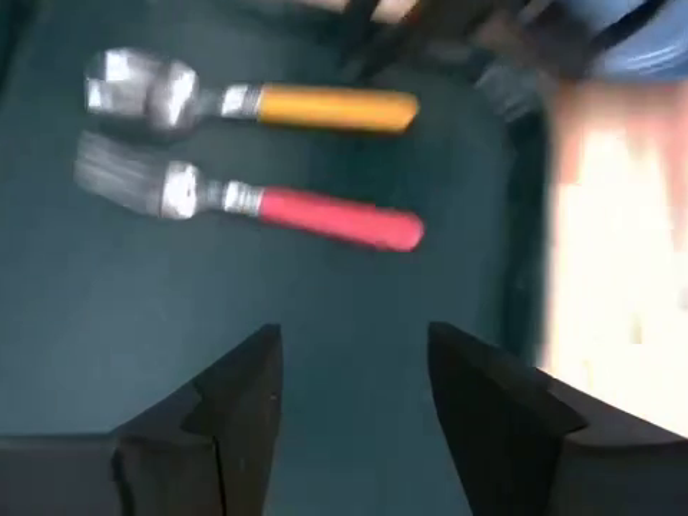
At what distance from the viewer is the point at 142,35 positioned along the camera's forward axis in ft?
0.943

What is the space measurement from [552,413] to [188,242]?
0.775ft

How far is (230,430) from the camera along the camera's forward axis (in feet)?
0.201

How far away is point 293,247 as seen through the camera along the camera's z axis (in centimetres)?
27.8

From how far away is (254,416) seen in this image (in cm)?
7.4

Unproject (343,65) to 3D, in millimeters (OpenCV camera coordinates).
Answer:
(-1, -128, 310)

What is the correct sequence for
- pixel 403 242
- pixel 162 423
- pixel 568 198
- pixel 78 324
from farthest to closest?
pixel 568 198 → pixel 403 242 → pixel 78 324 → pixel 162 423

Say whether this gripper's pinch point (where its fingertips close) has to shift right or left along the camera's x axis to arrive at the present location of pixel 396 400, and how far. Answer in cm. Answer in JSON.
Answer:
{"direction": "right", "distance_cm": 2.8}

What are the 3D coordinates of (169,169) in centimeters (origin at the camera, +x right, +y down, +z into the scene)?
(-10.5, -5.3, 27.3)

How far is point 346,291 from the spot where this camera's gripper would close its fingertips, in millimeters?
169

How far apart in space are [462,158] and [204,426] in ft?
0.929

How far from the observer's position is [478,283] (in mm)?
295

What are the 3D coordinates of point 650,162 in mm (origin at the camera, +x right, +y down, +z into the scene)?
(214, -67, 340)

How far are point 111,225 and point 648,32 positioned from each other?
1.316 feet

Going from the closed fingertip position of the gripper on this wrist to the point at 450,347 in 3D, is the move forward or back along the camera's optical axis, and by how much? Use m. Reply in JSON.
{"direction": "back", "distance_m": 0.018}

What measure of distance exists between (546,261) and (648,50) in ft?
0.650

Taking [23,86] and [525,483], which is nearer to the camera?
[525,483]

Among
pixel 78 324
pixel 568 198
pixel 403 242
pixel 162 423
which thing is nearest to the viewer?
pixel 162 423

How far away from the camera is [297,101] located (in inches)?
11.47

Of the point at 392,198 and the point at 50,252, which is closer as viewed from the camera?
the point at 50,252

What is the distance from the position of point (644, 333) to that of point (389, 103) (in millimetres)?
221

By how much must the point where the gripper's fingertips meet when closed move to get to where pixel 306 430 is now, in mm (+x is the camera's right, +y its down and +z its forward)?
(-24, 76, 148)

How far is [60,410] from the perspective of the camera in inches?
9.25

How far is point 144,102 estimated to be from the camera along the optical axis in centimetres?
27.9

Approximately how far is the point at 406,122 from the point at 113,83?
7.28 inches

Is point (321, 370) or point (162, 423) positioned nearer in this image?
point (162, 423)

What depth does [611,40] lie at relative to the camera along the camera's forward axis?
0.339 meters
